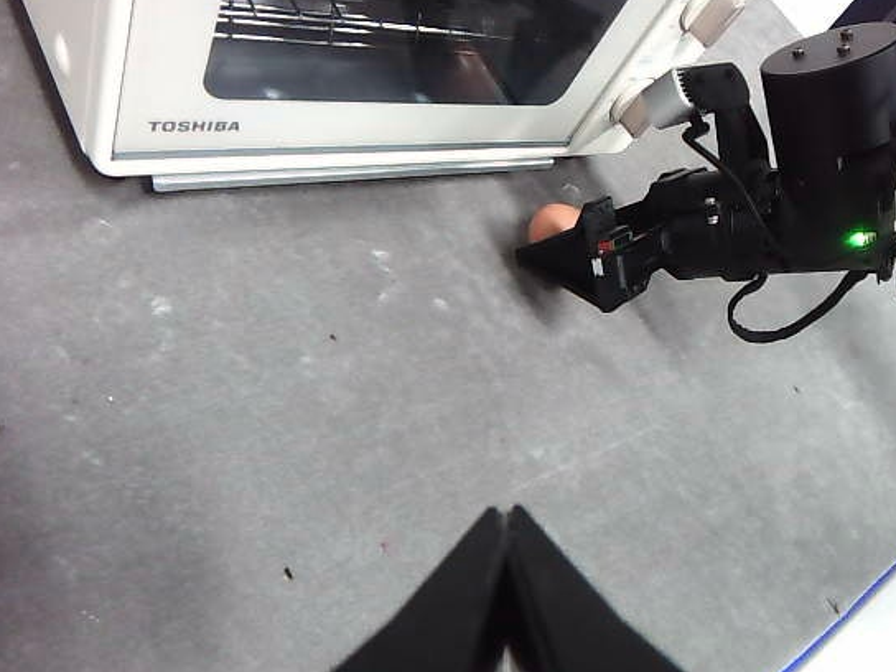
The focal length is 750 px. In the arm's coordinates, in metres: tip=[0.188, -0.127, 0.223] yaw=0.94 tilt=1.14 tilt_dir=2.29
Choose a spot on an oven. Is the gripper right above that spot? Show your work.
Oven: pixel (379, 50)
Going straight down, the gripper lands: below the picture
Offset right in the picture ≈ -0.030 m
Offset up in the picture ≈ 0.292 m
Picture right, in the arm's axes = (cos(yaw), sin(yaw)) = (cos(0.94), sin(0.94)) = (0.590, 0.808)
Picture up, in the arm's axes = (-sin(yaw), cos(yaw)) = (-0.808, 0.590)
Move = offset right × picture right + offset up × picture up = -0.030 × (0.590, 0.808) + 0.292 × (-0.808, 0.590) = (-0.254, 0.148) m
New position = tip + move = (0.188, -0.127) + (-0.254, 0.148) = (-0.066, 0.021) m
Distance to move = √((-0.254)² + 0.148²) = 0.294 m
Lined up (within 0.02 m)? 0.294 ≥ 0.02, so no
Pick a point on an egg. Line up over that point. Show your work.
Egg: pixel (550, 223)
Going straight down, the gripper lands: below the picture
Offset right in the picture ≈ 0.106 m
Offset up in the picture ≈ 0.320 m
Picture right, in the arm's axes = (cos(yaw), sin(yaw)) = (cos(0.94), sin(0.94)) = (0.590, 0.808)
Picture up, in the arm's axes = (-sin(yaw), cos(yaw)) = (-0.808, 0.590)
Move = offset right × picture right + offset up × picture up = 0.106 × (0.590, 0.808) + 0.320 × (-0.808, 0.590) = (-0.196, 0.274) m
New position = tip + move = (0.188, -0.127) + (-0.196, 0.274) = (-0.008, 0.147) m
Distance to move = √((-0.196)² + 0.274²) = 0.337 m
Lined up before the move (within 0.02 m)? 0.337 ≥ 0.02, so no
